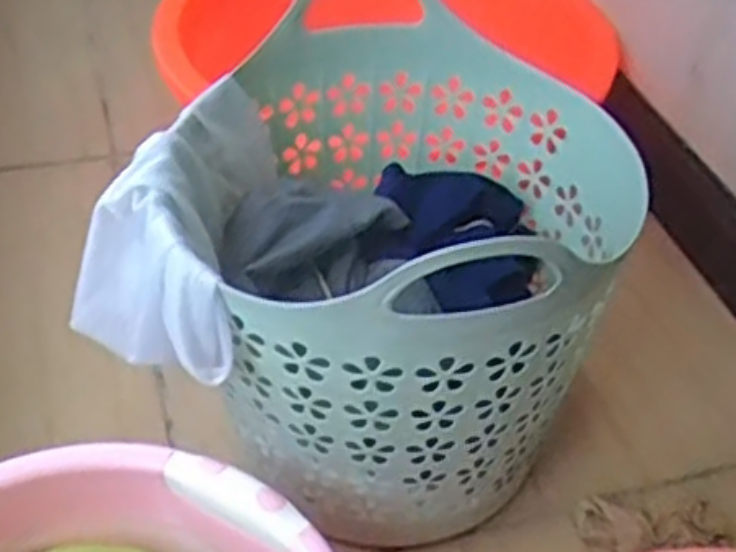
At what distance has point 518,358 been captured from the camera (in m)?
0.65

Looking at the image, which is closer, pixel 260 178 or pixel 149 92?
pixel 260 178

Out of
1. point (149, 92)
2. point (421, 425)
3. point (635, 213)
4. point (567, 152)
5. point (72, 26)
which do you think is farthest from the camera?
point (72, 26)

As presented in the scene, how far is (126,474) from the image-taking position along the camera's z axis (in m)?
0.70

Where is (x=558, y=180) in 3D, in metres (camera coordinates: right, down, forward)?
(0.166, -0.083, 0.866)

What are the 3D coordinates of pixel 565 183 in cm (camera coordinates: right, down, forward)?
(17.0, -7.9, 86.0)

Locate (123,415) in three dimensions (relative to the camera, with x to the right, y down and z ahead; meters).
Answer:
(-0.223, 0.127, 0.917)

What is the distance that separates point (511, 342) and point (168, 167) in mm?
274

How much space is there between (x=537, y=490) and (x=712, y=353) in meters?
0.28

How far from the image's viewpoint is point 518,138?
89.0cm

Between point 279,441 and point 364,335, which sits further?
point 279,441

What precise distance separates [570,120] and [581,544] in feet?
1.16

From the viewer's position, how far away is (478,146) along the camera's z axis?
916 mm

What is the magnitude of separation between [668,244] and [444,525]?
46.3 centimetres

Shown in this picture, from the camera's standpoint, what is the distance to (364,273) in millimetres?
798

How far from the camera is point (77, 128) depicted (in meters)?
1.28

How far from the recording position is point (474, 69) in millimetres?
886

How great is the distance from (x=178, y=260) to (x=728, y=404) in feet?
2.07

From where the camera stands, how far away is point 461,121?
0.91m

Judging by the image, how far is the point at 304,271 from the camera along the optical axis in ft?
2.50

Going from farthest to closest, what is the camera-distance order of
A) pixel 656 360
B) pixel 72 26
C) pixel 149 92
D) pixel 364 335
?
pixel 72 26 → pixel 149 92 → pixel 656 360 → pixel 364 335

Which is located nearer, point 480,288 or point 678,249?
point 480,288

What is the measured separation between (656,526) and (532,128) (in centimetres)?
35.4
